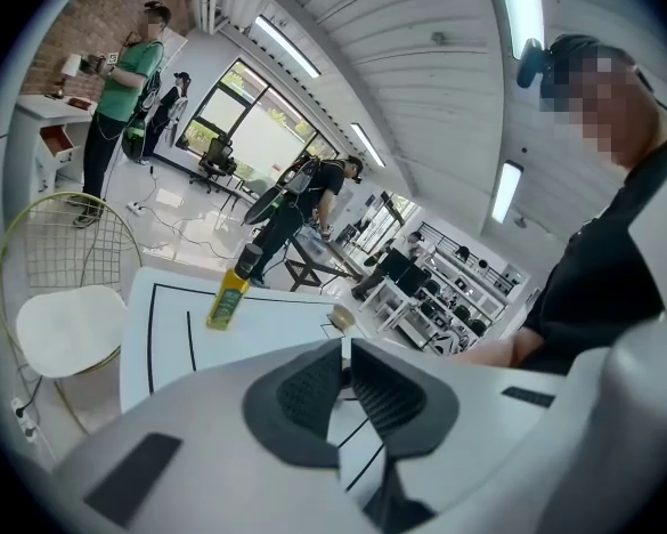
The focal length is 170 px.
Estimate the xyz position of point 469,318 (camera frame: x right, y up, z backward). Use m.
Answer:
(2.587, -1.038, -2.711)

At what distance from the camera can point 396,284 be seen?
110.25 inches

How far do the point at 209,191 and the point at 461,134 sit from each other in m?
4.162

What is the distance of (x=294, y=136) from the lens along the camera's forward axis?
3504mm

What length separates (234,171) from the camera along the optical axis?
323.9 cm

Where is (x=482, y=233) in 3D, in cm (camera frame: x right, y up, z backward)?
(313.9, 68.1, -285.7)

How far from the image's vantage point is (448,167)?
7.169 ft

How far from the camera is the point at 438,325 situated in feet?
9.535

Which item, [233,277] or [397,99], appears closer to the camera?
[233,277]

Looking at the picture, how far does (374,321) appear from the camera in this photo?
9.644ft

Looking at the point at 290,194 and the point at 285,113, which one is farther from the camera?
the point at 285,113

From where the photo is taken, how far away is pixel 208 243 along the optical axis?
179.2cm

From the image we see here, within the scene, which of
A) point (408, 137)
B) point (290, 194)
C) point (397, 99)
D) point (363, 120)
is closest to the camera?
point (290, 194)

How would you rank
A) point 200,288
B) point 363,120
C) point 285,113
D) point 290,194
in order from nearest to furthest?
point 200,288 → point 290,194 → point 363,120 → point 285,113

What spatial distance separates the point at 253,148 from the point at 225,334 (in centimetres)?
438.6

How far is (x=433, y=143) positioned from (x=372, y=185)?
79.71 inches

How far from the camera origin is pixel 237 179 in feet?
11.188

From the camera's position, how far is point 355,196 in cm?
394.4

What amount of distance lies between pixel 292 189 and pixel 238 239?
142.7 cm

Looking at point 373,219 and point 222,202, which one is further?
point 373,219

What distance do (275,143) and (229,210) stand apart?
2.043 m

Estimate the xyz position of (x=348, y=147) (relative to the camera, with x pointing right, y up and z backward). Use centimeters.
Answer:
(35.6, 312.4, -392.1)

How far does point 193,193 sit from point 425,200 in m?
4.715
